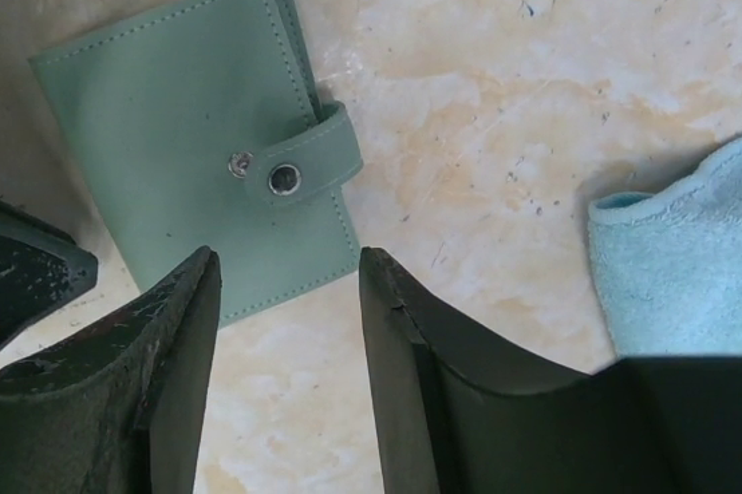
**Suppose you drive the end effector forward by 7 cm. Would you still come up short of the light blue towel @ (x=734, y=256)?**
no

**Find the left/right offset of the light blue towel relative to the tips of the gripper.**
Probably 16.7 cm right.

